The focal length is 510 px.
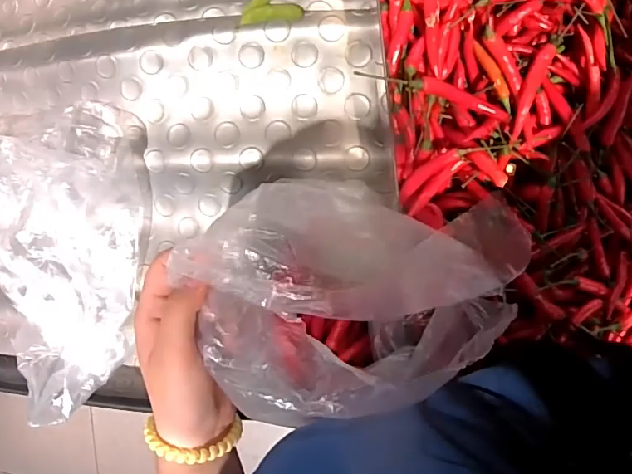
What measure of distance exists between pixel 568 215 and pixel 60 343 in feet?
1.613

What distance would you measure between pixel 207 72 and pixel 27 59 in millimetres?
192

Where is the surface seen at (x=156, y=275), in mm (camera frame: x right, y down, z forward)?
(-97, 23, 298)

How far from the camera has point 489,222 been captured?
1.154 ft

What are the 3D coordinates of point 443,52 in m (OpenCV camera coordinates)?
(0.085, -0.127, 0.327)

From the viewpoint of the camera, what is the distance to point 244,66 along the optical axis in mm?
408

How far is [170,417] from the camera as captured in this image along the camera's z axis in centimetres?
28.0

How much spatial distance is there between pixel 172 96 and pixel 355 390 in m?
0.298

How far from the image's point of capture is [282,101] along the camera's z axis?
41.7 cm

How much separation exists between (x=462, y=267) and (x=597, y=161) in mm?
158

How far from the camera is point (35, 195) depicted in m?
0.443

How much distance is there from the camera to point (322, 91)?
0.418m

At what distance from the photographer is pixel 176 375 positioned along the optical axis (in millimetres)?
268

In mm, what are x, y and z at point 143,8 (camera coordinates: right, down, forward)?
(-157, -194, 396)

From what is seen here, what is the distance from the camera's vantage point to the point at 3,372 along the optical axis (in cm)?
49.0

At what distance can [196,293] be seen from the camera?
28.5cm
